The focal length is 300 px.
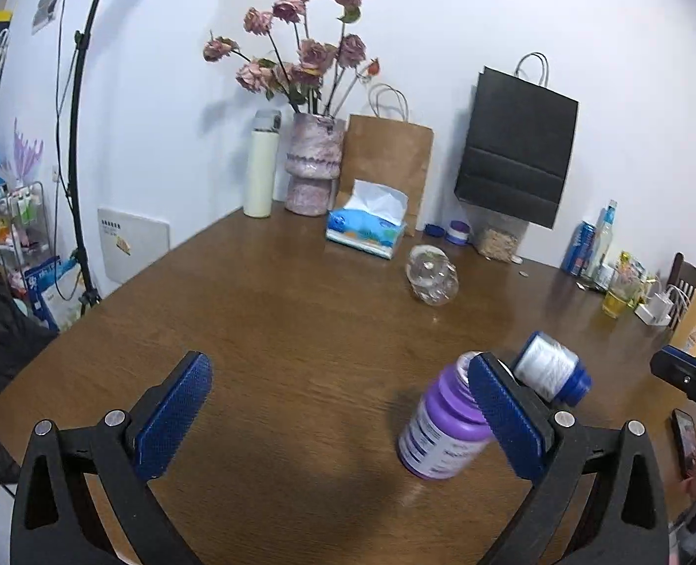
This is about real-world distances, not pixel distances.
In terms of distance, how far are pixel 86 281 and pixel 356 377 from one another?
2.657 ft

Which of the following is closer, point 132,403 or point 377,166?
point 132,403

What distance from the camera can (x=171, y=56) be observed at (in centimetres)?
61.8

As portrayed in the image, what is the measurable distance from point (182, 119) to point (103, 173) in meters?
0.448

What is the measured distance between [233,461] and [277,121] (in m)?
0.585

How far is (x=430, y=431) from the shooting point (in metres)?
0.182

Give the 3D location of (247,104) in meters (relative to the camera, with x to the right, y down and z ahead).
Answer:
(-0.271, -0.481, 0.690)

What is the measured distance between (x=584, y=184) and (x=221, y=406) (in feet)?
3.214

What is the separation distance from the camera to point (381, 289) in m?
0.457

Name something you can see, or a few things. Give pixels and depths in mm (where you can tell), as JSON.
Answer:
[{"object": "tissue box", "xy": [366, 231], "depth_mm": 551}, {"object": "clear plastic jar", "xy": [433, 282]}, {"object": "purple jar", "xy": [442, 433], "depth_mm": 174}, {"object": "brown table", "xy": [292, 347], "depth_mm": 312}, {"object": "blue jar", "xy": [551, 369], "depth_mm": 273}, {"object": "cream flask", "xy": [261, 169], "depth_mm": 589}]

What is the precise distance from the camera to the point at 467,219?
0.764 m

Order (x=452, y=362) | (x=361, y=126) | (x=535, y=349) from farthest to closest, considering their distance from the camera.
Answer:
(x=361, y=126), (x=452, y=362), (x=535, y=349)

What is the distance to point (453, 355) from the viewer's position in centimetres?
34.8

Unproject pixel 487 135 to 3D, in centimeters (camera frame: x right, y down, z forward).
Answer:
(30.7, -31.5, 55.4)

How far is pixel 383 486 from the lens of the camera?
0.627 ft

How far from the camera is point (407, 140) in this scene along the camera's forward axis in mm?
641

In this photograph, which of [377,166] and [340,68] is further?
[377,166]

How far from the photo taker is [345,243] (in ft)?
1.896
